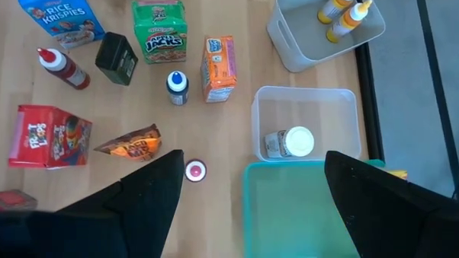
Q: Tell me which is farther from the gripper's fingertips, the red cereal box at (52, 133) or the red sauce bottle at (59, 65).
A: The red sauce bottle.
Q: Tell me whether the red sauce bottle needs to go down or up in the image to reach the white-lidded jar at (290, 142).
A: Down.
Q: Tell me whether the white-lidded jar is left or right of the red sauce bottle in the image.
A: Right.
